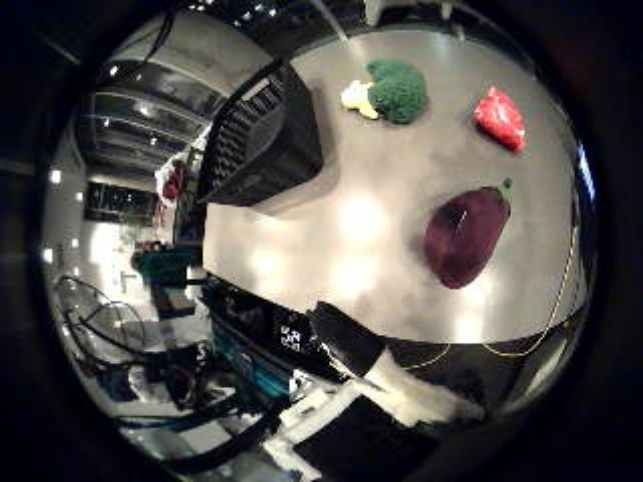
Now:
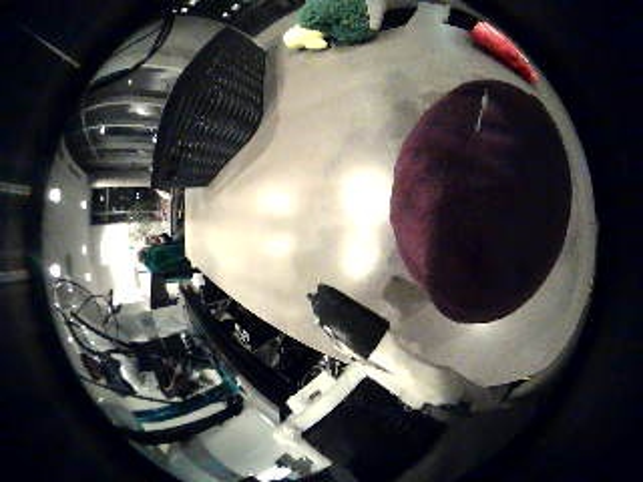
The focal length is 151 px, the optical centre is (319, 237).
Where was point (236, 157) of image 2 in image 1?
[293, 189]
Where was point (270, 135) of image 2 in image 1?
[333, 181]
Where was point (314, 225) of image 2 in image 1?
[373, 248]
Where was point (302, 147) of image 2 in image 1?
[363, 198]
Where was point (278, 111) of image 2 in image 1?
[339, 163]
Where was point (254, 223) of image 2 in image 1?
[318, 244]
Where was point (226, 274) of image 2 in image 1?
[274, 284]
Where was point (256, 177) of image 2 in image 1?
[320, 210]
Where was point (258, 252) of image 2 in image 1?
[321, 264]
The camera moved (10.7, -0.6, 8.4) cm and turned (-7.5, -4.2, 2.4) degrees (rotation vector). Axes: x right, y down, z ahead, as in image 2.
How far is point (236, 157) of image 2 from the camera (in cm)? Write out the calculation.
Match in image 1: (293, 189)
Lens distortion: too large to triangulate
Depth by eye: about 22.4 cm
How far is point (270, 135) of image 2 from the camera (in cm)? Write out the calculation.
Match in image 1: (333, 181)
Lens distortion: too large to triangulate
Depth by eye: about 17.3 cm
